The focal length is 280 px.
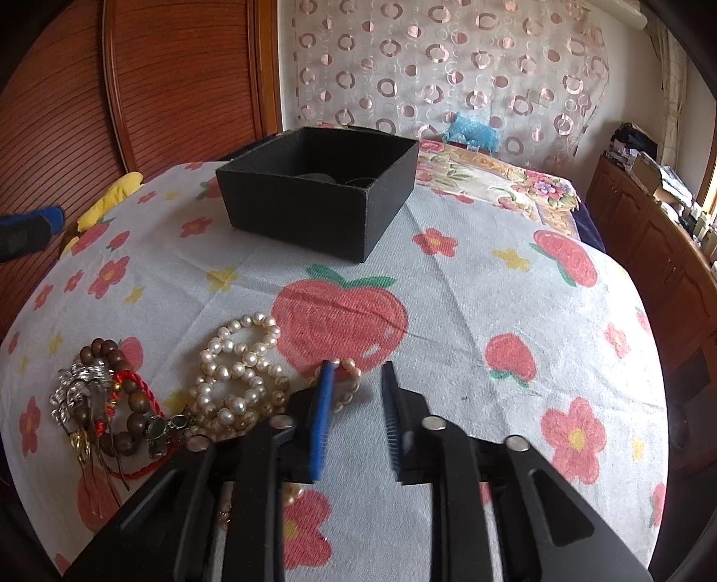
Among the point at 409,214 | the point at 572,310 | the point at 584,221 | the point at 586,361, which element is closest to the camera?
the point at 586,361

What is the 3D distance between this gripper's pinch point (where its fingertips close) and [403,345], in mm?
32

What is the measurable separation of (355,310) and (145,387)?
132 mm

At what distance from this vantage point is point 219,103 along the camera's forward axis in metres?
0.814

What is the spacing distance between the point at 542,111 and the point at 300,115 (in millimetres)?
1843

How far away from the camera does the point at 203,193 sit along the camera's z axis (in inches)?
10.73

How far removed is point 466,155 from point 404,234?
1.153 m

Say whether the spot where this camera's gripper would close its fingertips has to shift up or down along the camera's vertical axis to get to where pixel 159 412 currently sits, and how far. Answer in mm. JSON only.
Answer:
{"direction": "down", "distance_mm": 23}

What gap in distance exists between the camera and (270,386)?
12.4cm

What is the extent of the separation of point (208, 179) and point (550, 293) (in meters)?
0.397

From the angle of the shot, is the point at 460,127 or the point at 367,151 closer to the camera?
the point at 367,151

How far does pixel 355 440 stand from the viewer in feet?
0.371

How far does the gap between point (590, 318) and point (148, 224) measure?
1.427ft

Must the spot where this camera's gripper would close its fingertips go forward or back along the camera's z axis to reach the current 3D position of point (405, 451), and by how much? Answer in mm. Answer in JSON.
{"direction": "back", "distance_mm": 57}

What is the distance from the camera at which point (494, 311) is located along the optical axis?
162 millimetres

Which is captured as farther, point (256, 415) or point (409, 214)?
point (409, 214)

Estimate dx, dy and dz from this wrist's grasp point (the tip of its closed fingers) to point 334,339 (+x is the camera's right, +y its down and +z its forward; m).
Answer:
(-0.014, -0.016, 0.019)

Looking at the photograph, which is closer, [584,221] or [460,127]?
[584,221]

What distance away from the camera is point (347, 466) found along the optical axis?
0.105 m

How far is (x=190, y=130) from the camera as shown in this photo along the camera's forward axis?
2.482ft

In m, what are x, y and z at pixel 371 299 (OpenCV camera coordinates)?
(0.008, -0.001, 0.168)

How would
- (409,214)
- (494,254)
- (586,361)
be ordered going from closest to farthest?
(586,361)
(494,254)
(409,214)

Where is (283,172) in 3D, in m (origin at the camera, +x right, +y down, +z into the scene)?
(-0.074, -0.129, 0.248)

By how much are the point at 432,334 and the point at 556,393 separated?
8.6 centimetres

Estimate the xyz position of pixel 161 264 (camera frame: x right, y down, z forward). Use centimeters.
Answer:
(-16.7, -3.2, 19.0)

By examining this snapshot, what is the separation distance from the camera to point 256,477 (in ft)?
0.177

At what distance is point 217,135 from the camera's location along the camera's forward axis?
2.937 ft
